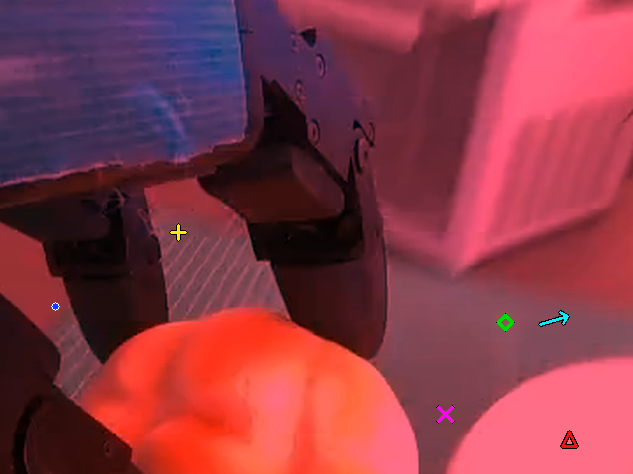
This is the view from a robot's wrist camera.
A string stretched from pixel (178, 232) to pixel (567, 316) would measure 0.280 m.
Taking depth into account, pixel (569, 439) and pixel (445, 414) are 0.105 m apart.
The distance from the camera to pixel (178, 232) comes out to 0.514 m.
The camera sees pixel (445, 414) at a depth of 0.384 m.
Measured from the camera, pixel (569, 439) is 0.284 m away.
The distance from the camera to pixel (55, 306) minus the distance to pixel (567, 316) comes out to -0.064 m.
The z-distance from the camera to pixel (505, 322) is 0.467 m.
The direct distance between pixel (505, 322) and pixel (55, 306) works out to 0.291 m.
